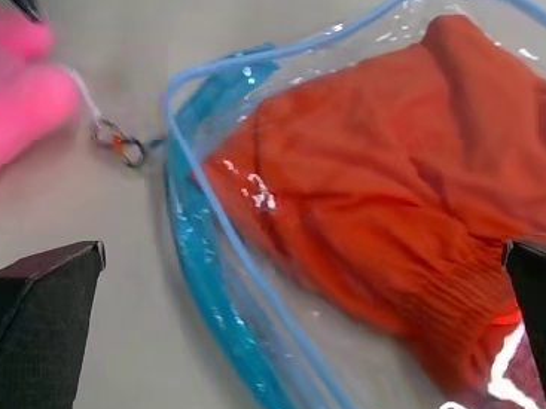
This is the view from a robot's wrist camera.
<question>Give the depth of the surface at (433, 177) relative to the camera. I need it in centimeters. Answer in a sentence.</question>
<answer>Seen from the camera, the surface at (433, 177) lies at a depth of 24.1 centimeters.</answer>
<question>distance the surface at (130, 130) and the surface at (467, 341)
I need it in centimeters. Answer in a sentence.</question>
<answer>The straight-line distance between the surface at (130, 130) and the surface at (467, 341) is 19.6 centimeters.</answer>
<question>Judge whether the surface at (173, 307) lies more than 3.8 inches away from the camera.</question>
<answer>Yes</answer>
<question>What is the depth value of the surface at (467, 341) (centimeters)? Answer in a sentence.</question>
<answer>The range from the camera to the surface at (467, 341) is 19.5 centimeters.</answer>
